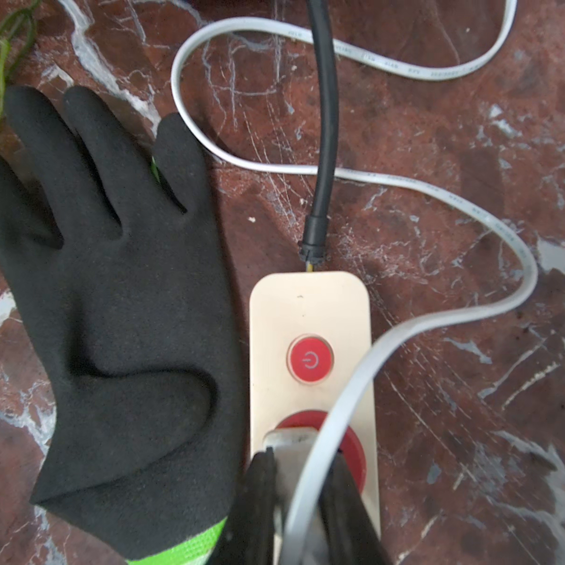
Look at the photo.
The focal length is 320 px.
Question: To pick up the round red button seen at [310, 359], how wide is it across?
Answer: 1.6cm

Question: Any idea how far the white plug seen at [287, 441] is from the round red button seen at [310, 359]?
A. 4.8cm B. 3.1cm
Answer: B.

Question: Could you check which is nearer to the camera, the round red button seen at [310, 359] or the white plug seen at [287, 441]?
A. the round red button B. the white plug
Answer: B.

